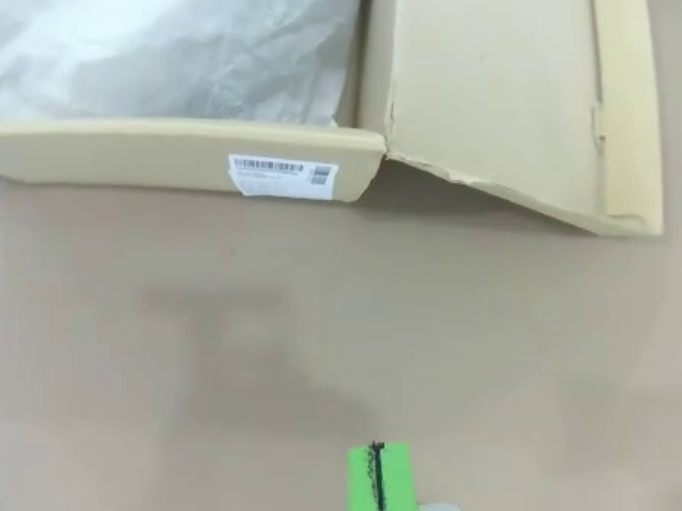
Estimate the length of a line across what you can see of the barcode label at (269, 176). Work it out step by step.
Physical span ≈ 5.1 cm
Opposite edges: (229, 174), (333, 181)
Span in pixels = √((333 - 229)² + (181 - 174)²) = 104 px
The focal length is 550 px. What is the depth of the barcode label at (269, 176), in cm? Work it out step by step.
Distance = focal length × physical span / span in pixels = 550 × 5.1 / 104 = 27.0 cm
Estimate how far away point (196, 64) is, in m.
0.25
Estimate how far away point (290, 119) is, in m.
0.28
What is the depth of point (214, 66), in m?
0.25
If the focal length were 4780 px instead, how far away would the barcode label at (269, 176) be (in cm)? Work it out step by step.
Distance = focal length × physical span / span in pixels = 4780 × 5.1 / 104 = 234.4 cm
